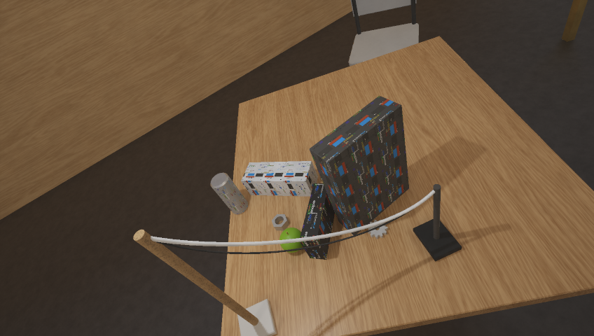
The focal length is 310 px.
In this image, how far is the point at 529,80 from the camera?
6.847 feet

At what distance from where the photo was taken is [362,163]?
0.611m

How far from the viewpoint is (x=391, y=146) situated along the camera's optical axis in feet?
2.101

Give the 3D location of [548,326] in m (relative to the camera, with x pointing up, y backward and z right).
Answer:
(-0.623, -1.213, 0.986)

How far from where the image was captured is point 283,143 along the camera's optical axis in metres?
1.045

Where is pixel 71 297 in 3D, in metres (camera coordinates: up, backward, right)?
(-0.878, -2.086, -1.526)

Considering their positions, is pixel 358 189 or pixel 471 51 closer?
pixel 358 189

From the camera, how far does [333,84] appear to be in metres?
1.186

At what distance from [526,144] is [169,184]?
2.445 metres

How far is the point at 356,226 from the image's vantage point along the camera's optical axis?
71.9 cm

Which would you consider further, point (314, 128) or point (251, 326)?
point (314, 128)

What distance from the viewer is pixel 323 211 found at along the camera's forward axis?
2.332 ft

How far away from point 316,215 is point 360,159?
0.591 ft

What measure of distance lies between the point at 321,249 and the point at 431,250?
23.0 centimetres

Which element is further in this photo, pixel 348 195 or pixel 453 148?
pixel 453 148

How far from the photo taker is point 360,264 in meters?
0.686

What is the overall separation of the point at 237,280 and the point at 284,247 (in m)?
0.148
